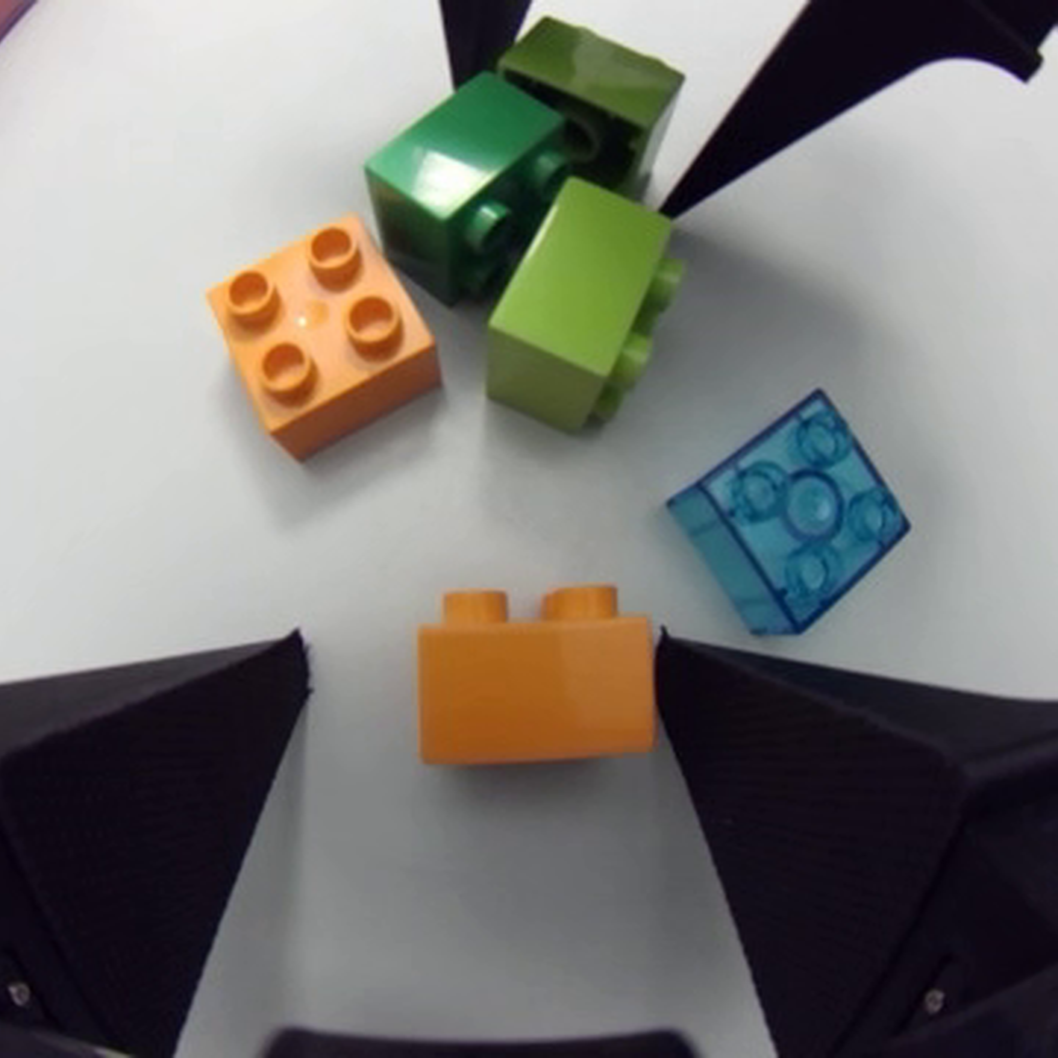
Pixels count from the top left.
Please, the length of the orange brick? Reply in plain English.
It measures roughly 3.2 cm.
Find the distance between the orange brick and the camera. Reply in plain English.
I'd say 8.5 cm.
